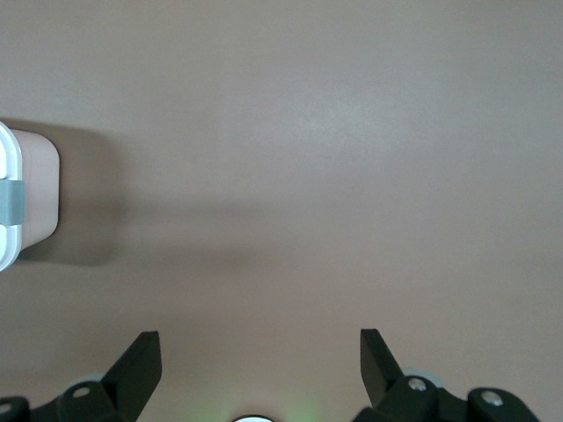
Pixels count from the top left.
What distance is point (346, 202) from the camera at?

around 24.8 inches

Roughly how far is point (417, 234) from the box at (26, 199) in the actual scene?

around 25.7 inches

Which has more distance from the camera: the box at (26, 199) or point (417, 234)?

point (417, 234)

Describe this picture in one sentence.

A pale container with a light blue clip sits at the left edge of a plain greyish-beige surface, with two black gripper fingers at the bottom and a small part of a round, pale object between them.

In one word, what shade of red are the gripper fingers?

Black

